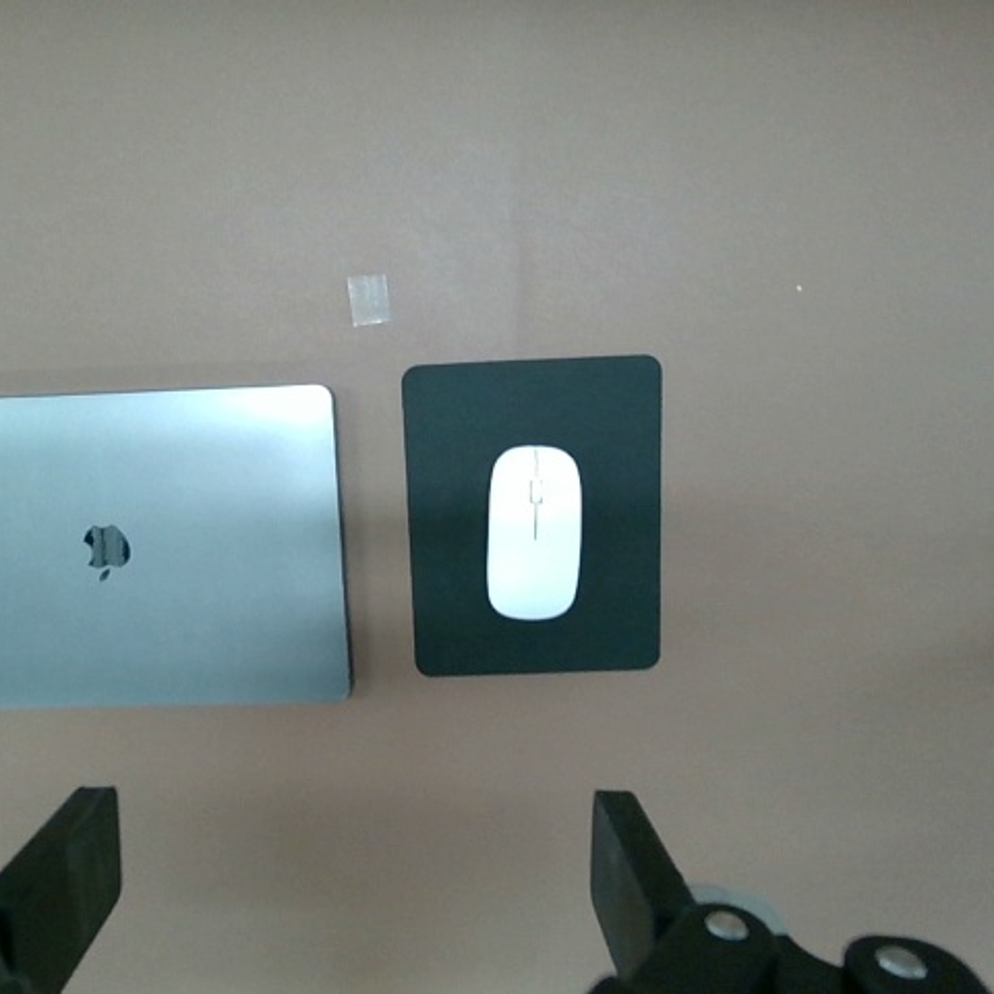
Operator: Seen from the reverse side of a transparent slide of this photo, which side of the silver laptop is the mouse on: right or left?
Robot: left
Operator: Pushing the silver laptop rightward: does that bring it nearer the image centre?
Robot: yes
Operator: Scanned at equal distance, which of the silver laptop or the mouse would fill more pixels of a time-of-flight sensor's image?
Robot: the silver laptop
